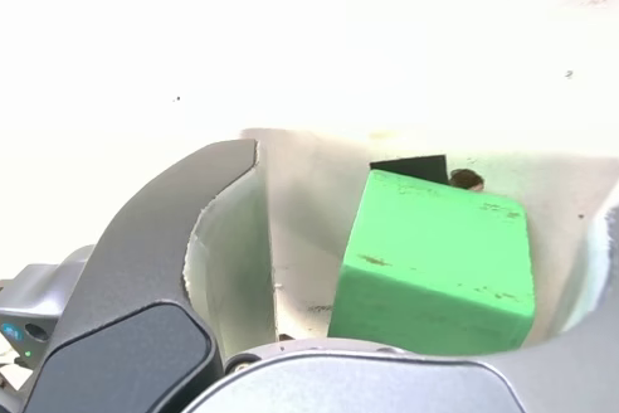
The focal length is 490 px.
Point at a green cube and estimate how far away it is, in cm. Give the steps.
Pixel: (439, 266)
Opposite edges: (346, 251), (533, 287)
Size in the image = sqrt((533 - 346)^2 + (287 - 251)^2) = 190 px
True size: about 4.0 cm
Depth = focal length * true size / size in the image = 490 * 4.0 / 190 = 10.3 cm
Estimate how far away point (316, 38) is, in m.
0.121
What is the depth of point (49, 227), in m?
0.207
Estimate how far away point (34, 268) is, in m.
0.224
